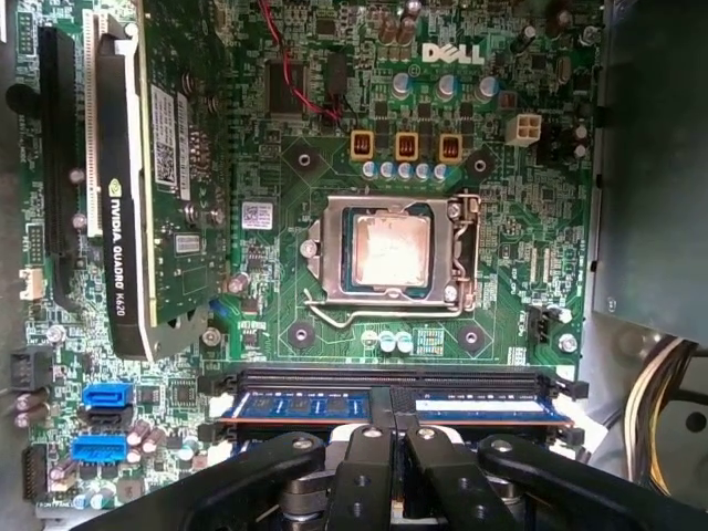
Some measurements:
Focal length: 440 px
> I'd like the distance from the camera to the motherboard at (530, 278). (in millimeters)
192 millimeters
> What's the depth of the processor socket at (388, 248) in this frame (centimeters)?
18.5 centimeters
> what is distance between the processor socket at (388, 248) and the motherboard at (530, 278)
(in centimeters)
6.5 centimeters
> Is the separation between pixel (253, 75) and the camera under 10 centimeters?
nope
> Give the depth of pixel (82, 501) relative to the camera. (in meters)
0.193 meters
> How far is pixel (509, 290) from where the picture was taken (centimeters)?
19.2 centimeters
